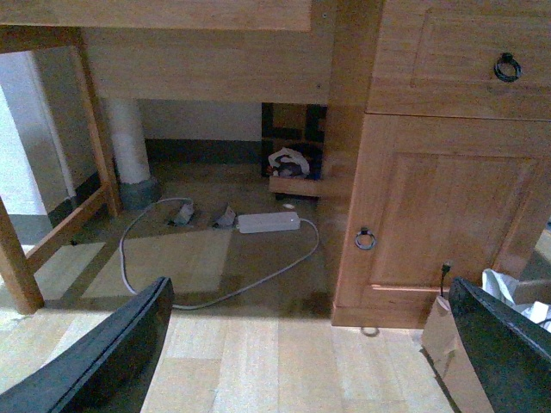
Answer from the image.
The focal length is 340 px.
How far is the spot at 368,263 from me, looking through this camera?
A) 73.5cm
B) 21.9cm
C) 40.1cm
A)
whats closer to the camera the spot at 456,26 or the spot at 468,175
A) the spot at 456,26
B) the spot at 468,175
A)
Not the pixel distance, the real one: how far is the spot at 368,263 from the spot at 112,245?
A) 49.1cm
B) 74.5cm
B)
Report the depth value at the spot at 89,259.
A) 66.3cm
B) 97.5cm
B)
